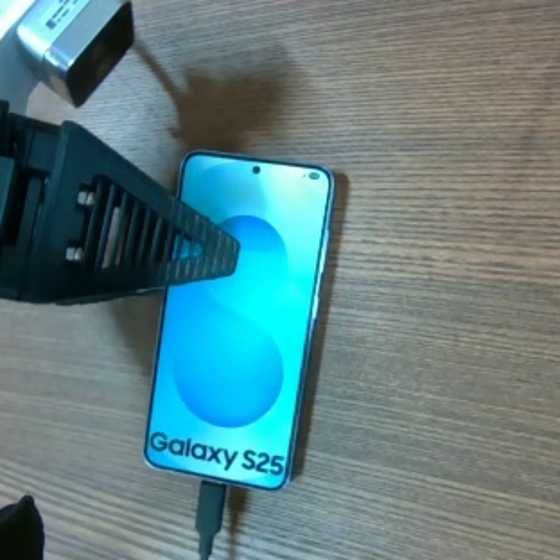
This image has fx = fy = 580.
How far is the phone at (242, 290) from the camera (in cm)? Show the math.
True size: about 14.4 cm
Opposite edges: (218, 480), (260, 160)
Size in pixels = sqrt((260 - 218)^2 + (480 - 160)^2) = 323 px
Distance = focal length * true size / size in pixels = 580 * 14.4 / 323 = 25.9 cm
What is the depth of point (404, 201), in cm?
24.6
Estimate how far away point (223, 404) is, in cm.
26.3
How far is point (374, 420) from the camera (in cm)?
25.0
